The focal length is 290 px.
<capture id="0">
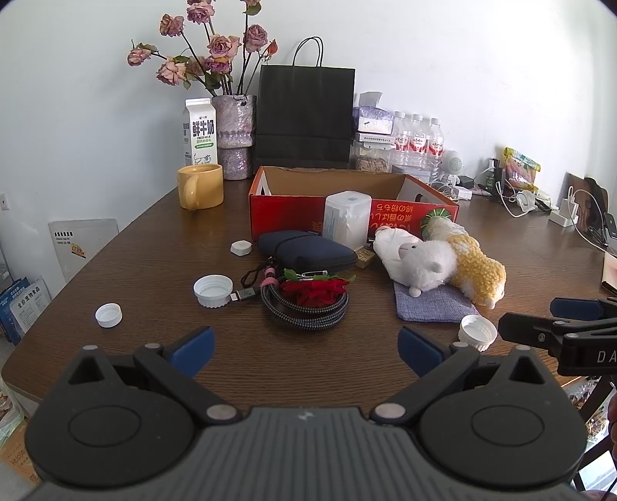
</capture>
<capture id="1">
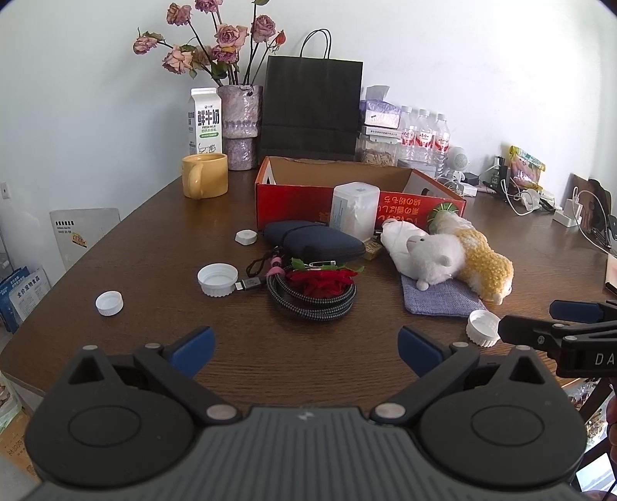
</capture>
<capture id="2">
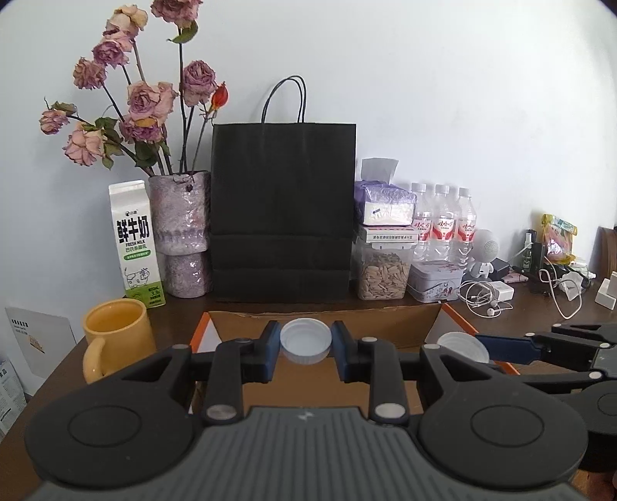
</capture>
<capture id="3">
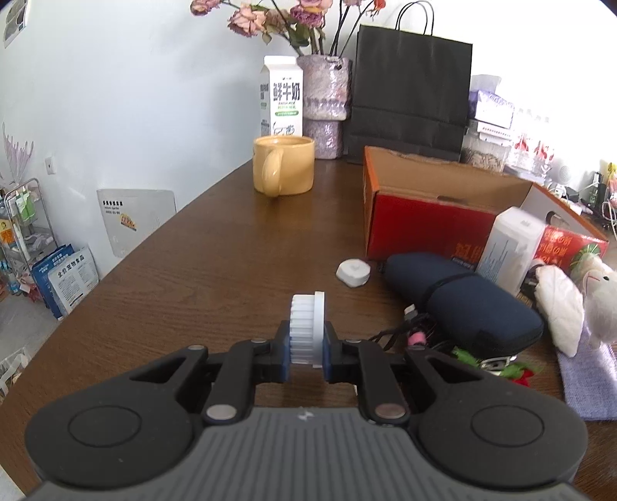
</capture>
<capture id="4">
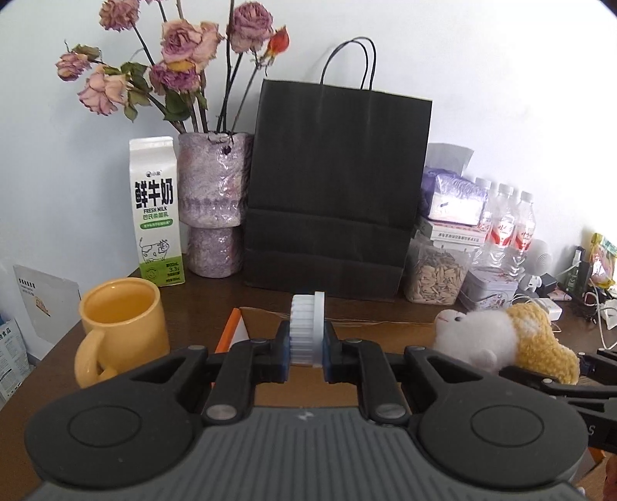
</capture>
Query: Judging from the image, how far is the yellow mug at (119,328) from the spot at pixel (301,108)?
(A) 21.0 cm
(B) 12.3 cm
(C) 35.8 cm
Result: (C) 35.8 cm
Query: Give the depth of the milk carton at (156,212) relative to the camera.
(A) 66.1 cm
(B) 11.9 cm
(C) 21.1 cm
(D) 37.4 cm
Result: (D) 37.4 cm
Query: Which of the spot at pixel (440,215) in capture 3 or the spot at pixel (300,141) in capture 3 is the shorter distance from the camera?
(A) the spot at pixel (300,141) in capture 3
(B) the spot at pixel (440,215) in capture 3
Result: (B) the spot at pixel (440,215) in capture 3
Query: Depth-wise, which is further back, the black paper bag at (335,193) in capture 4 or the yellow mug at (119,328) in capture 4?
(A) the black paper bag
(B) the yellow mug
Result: (A) the black paper bag
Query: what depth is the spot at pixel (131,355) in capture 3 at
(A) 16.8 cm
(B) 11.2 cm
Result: (A) 16.8 cm
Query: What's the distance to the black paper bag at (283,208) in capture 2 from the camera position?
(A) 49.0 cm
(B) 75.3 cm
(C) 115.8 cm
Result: (A) 49.0 cm
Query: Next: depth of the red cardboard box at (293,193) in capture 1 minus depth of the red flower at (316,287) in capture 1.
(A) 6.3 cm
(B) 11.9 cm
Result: (B) 11.9 cm
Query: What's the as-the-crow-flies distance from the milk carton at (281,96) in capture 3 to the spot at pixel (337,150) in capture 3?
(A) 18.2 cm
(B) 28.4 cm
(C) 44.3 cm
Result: (A) 18.2 cm
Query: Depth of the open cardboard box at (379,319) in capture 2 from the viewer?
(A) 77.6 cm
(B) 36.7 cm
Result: (B) 36.7 cm
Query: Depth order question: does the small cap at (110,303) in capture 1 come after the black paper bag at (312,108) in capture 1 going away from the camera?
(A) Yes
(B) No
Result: (B) No
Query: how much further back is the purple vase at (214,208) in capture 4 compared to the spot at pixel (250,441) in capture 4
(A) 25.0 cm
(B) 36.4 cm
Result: (B) 36.4 cm
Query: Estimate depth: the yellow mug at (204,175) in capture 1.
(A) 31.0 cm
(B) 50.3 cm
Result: (B) 50.3 cm
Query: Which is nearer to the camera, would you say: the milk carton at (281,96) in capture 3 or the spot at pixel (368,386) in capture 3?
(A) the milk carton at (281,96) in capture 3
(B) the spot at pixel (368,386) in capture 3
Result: (B) the spot at pixel (368,386) in capture 3
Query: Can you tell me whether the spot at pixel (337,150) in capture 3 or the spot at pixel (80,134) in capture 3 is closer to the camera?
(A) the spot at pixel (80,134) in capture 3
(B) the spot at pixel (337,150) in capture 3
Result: (B) the spot at pixel (337,150) in capture 3
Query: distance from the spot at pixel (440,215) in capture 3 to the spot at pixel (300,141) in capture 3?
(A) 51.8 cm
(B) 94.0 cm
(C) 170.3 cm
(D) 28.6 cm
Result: (D) 28.6 cm
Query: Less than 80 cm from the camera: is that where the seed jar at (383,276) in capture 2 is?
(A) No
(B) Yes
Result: (B) Yes
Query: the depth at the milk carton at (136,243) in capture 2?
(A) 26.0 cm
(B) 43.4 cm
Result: (B) 43.4 cm
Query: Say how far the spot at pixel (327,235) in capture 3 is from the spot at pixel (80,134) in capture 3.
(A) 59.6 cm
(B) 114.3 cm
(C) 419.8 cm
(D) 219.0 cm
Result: (B) 114.3 cm
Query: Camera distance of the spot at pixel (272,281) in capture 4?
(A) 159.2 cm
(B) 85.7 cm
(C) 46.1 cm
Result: (C) 46.1 cm
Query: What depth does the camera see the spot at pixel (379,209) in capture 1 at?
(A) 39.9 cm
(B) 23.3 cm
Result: (A) 39.9 cm
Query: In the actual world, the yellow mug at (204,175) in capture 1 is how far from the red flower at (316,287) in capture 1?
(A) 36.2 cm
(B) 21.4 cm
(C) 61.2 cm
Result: (A) 36.2 cm
